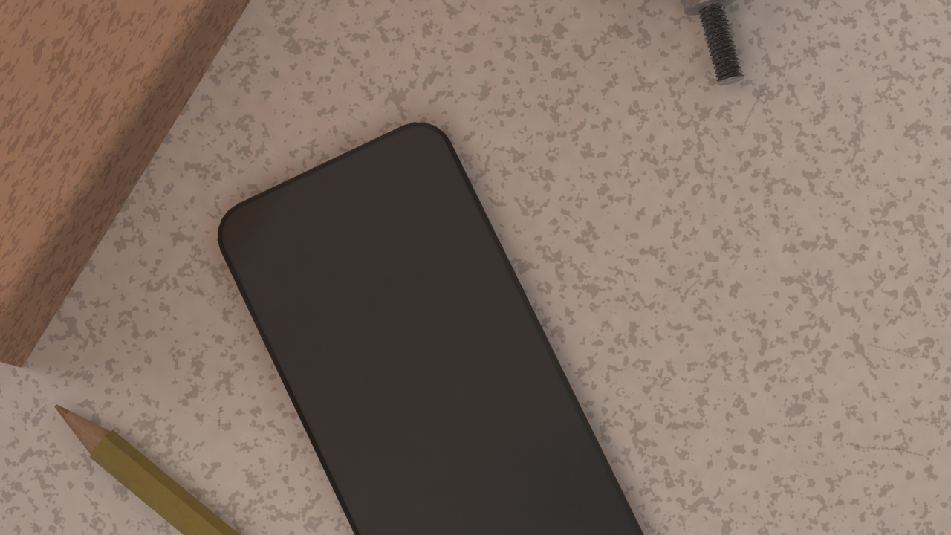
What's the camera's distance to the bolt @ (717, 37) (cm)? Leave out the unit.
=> 51.5
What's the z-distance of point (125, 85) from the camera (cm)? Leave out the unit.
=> 45.8
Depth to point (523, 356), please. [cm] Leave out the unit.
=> 50.6
